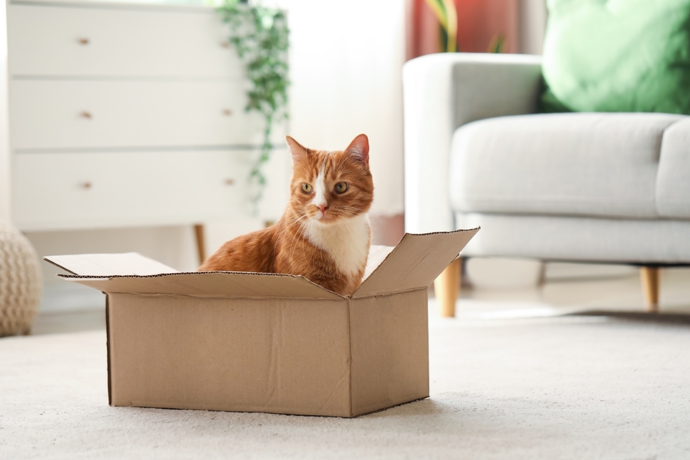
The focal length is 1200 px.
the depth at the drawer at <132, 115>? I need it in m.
Roughly 3.05 meters from the viewpoint.
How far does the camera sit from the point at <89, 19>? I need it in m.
It's about 2.97 meters away.
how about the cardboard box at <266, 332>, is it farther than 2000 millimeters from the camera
No.
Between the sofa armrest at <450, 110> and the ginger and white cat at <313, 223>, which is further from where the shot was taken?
It would be the sofa armrest.
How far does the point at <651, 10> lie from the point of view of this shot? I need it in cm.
Looks like 283 centimeters.
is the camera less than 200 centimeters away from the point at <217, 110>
No.
